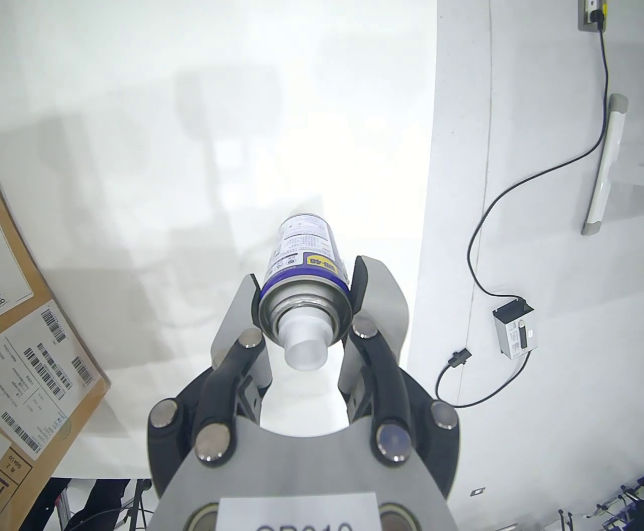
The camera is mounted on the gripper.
Camera-wise, the white table at (150, 151) or the spray can at (303, 261), which is closer?
(A) the spray can
(B) the white table
A
Which one is more distant from the lens: the spot at pixel (447, 449) or the small power adapter at (514, 329)?
(A) the spot at pixel (447, 449)
(B) the small power adapter at (514, 329)
B
So which is further, the spot at pixel (517, 470) or the spot at pixel (526, 318)?
(A) the spot at pixel (526, 318)
(B) the spot at pixel (517, 470)
B
How do the spot at pixel (490, 460) and the spot at pixel (134, 63) compare, which is closer to the camera?
(A) the spot at pixel (490, 460)
(B) the spot at pixel (134, 63)
B
